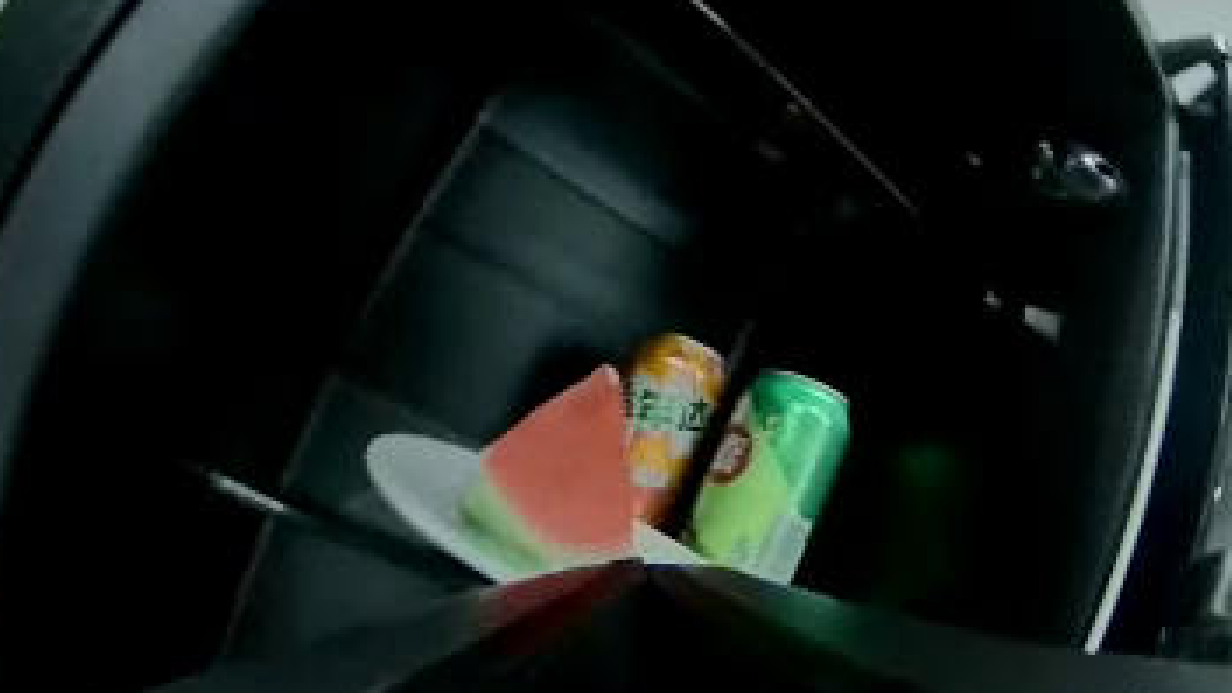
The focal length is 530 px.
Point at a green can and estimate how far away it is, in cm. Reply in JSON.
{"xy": [761, 502], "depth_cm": 24.9}
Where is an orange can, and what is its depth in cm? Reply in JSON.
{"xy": [673, 383], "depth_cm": 30.0}
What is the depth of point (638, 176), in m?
0.42
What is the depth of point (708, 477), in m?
0.27
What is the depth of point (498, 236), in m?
0.37
